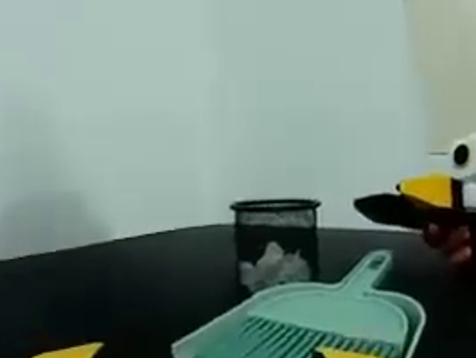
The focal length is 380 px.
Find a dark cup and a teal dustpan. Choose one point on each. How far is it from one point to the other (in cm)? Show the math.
Dark cup: pixel (277, 229), depth ≈ 35.1 cm
Teal dustpan: pixel (254, 353), depth ≈ 22.4 cm
Offset in the image plane ≈ 7.2 cm
Depth offset = 35.1 − 22.4 = 12.7 cm
Straight-line distance = √(offset in the image plane² + depth offset²) = √(7.2² + 12.7²) = 14.6 cm
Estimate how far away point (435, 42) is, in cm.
64.0
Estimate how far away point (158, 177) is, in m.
0.855
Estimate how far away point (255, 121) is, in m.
0.911
